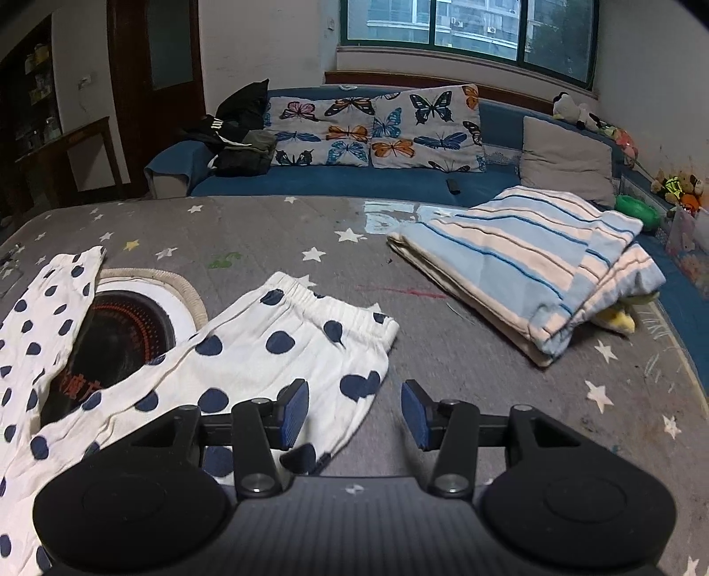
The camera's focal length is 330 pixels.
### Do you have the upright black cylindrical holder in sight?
No

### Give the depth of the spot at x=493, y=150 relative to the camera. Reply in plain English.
1578 millimetres, roughly.

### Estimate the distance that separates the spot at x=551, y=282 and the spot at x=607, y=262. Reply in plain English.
They're about 63 millimetres apart.

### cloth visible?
Yes

